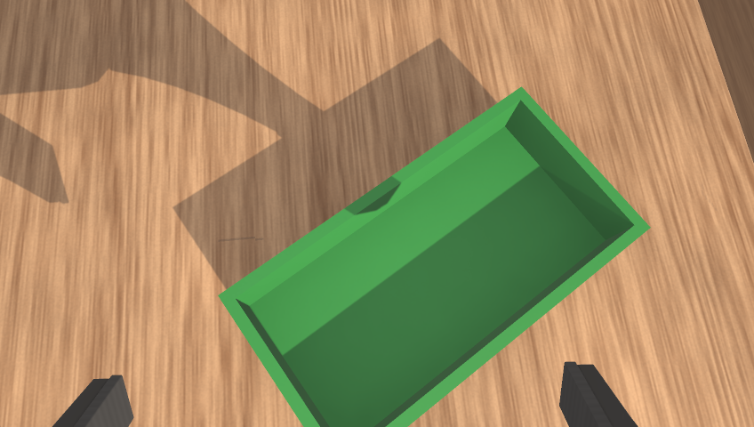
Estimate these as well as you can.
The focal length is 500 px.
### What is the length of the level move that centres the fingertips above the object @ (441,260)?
4 centimetres.

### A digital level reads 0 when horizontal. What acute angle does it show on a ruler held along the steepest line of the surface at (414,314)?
0°.

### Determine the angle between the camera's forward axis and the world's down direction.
17°.

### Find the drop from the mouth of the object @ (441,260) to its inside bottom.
2 centimetres.

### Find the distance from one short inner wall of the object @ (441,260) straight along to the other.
10 centimetres.

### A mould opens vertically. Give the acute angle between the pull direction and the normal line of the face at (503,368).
0°.

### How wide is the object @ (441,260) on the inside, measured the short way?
5 centimetres.

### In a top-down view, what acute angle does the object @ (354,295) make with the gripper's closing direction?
35°.

